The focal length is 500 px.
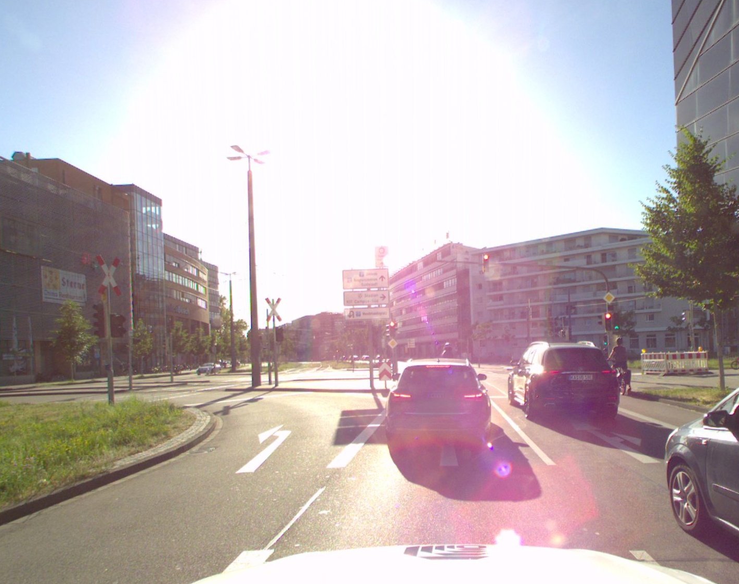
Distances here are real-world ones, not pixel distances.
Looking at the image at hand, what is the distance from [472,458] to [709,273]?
897cm

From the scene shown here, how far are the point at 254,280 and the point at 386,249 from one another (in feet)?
30.4

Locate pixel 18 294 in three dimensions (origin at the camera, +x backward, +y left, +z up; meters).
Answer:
(-60.74, 37.18, -0.79)

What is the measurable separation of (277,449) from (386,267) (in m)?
14.0

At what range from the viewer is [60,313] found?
66.4m

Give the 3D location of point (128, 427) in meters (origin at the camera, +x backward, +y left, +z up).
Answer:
(-10.37, 4.61, -2.65)

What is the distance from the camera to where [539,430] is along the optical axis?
30.2ft

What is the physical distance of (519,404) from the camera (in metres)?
13.8

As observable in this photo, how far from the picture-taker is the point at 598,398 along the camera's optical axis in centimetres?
997

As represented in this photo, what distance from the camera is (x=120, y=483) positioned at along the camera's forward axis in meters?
7.00

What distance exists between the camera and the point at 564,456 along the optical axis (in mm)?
6883

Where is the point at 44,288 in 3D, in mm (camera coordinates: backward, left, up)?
(-63630, 36223, -121)

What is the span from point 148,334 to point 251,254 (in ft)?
145

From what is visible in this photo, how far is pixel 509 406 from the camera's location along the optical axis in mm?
13283

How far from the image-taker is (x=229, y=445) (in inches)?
377

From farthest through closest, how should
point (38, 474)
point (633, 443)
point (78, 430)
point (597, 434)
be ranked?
point (78, 430)
point (597, 434)
point (633, 443)
point (38, 474)

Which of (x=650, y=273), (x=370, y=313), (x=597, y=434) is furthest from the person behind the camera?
(x=370, y=313)

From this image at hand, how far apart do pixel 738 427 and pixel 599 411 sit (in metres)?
8.14

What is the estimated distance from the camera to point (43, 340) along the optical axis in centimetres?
6332

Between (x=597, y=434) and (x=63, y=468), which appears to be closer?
(x=63, y=468)

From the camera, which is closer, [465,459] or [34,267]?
[465,459]

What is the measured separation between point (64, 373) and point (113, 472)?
68.4m

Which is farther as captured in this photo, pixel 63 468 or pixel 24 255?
pixel 24 255
